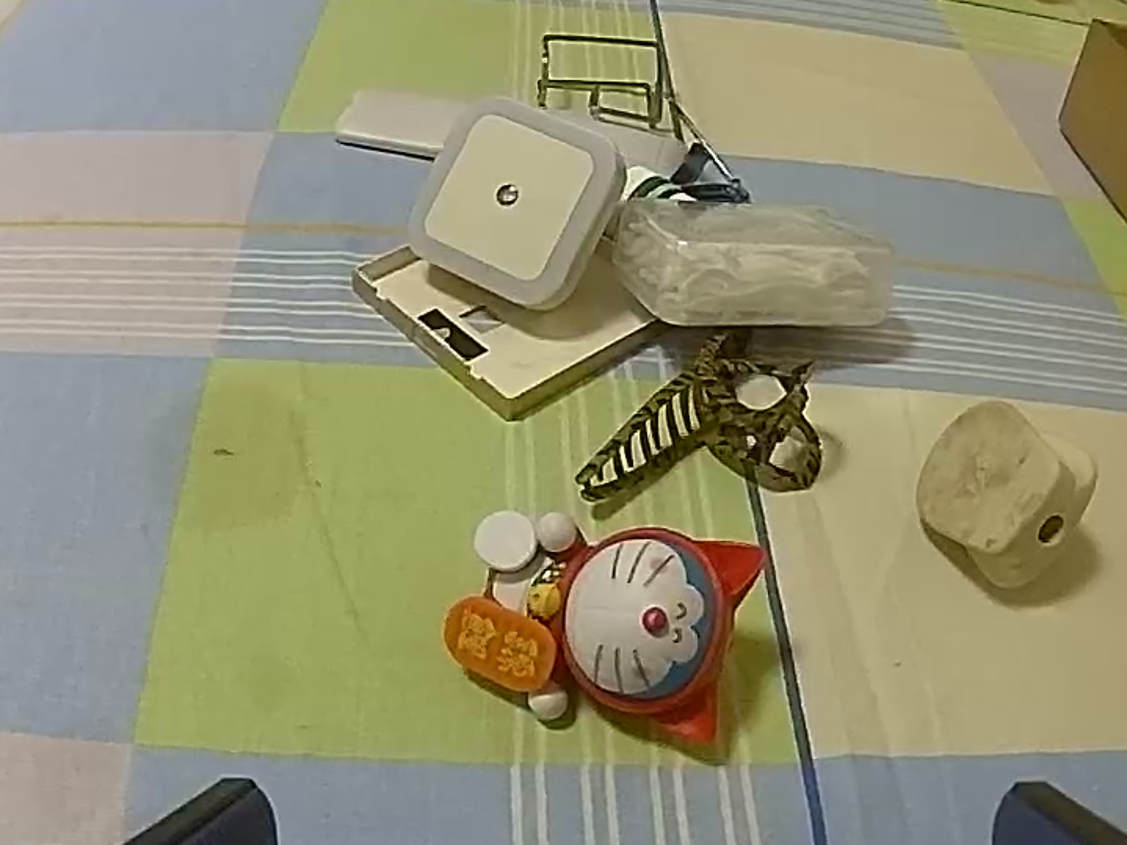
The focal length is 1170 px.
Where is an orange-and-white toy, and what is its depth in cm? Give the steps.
Pixel: (621, 620)
Edges: (458, 602), (728, 644)
Span in the image = sqrt((728 - 458)^2 + (644 - 602)^2) = 273 px
Physical span ≈ 6.9 cm
Distance from the camera = focal length * physical span / span in the image = 1170 * 6.9 / 273 = 29.6 cm
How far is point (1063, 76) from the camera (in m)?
0.599
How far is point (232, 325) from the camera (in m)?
0.384
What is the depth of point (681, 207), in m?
0.397
